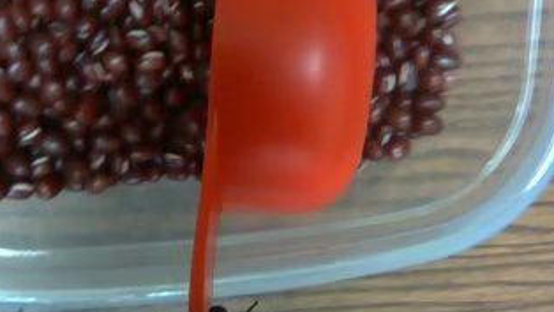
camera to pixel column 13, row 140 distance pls around 13.2 centimeters
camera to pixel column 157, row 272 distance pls around 18.8 centimeters
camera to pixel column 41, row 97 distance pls around 13.1 centimeters
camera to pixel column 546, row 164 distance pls around 13.1 centimeters
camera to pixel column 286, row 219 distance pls around 19.8 centimeters
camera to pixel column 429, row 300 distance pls around 22.1 centimeters
